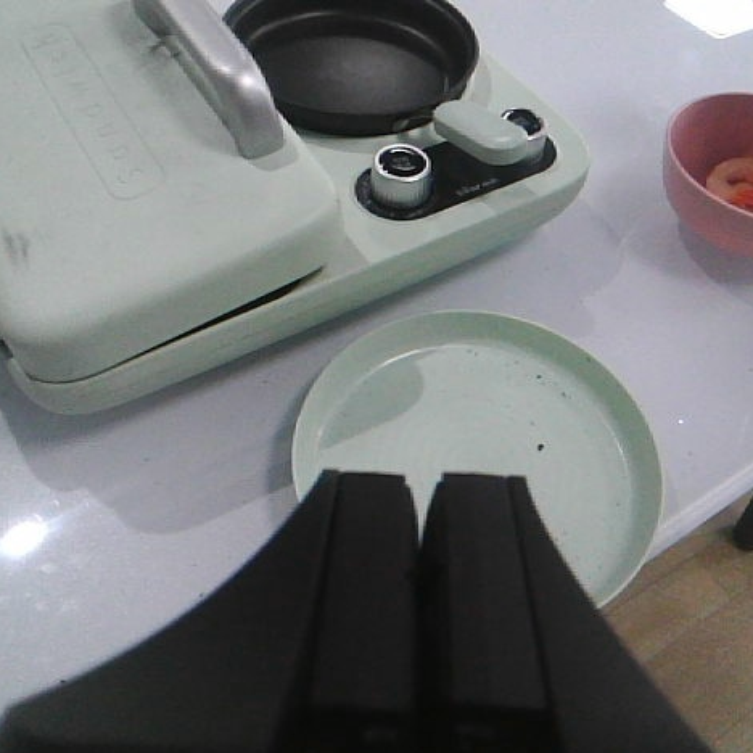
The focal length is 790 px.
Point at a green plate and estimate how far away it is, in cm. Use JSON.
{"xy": [440, 393], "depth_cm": 43.4}
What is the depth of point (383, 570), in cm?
9.1
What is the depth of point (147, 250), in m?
0.353
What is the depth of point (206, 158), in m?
0.382
